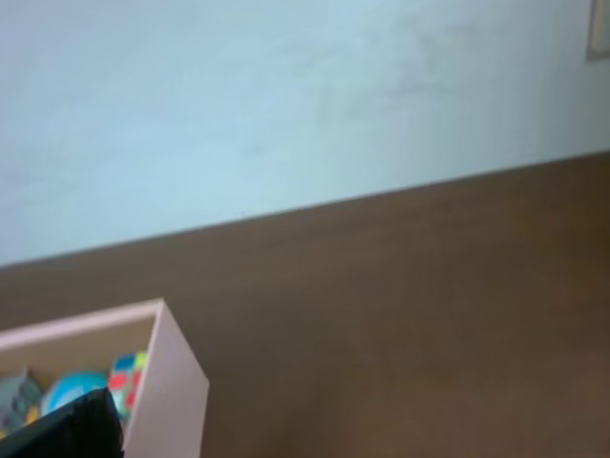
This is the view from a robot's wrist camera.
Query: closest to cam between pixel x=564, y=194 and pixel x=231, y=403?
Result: pixel x=231, y=403
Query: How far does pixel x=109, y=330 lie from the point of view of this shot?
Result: 40.6 cm
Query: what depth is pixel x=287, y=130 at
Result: 61.1 cm
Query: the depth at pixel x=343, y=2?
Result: 52.8 cm
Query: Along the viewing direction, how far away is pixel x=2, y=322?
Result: 59.8 cm
